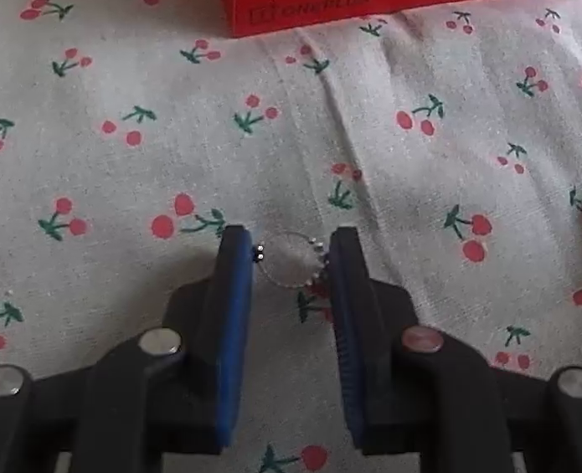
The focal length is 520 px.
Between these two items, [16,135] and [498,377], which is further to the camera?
[16,135]

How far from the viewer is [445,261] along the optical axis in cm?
13.4

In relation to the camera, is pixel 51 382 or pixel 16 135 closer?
pixel 51 382

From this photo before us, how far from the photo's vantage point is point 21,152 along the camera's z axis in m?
0.128

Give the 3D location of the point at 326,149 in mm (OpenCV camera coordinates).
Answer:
(10, -24, 142)

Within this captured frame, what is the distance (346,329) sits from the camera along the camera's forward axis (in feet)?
0.311

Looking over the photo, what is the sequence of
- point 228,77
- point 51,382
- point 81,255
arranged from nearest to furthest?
point 51,382 < point 81,255 < point 228,77

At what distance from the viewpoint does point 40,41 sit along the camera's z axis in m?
0.139

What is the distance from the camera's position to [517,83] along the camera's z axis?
0.159m

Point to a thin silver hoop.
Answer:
(291, 260)

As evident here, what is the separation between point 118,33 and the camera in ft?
0.471

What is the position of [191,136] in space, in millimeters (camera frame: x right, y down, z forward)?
(-27, -27, 137)

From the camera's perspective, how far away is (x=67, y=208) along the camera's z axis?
0.126 metres

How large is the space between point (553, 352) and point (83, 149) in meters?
0.138

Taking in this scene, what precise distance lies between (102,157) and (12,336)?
5.4cm

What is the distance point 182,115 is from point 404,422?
10.2 centimetres

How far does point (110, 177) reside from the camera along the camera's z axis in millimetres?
130
